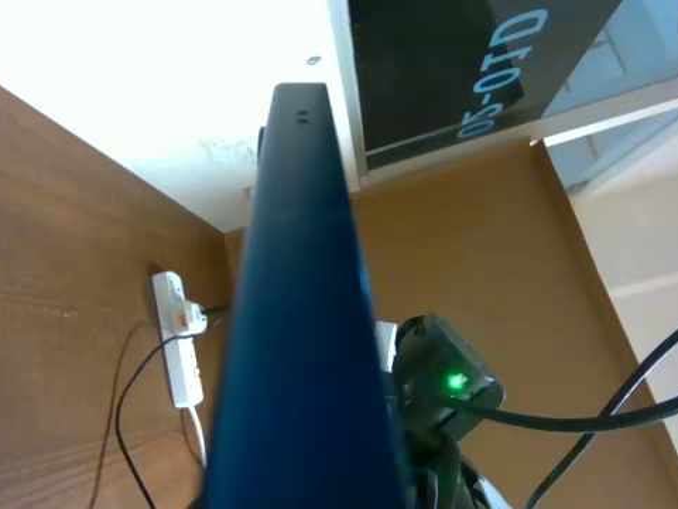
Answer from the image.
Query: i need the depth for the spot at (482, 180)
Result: 110.8 centimeters
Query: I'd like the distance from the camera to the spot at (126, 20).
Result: 44.1 centimeters
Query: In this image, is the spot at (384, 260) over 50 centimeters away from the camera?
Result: yes
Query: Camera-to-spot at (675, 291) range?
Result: 210.3 centimeters
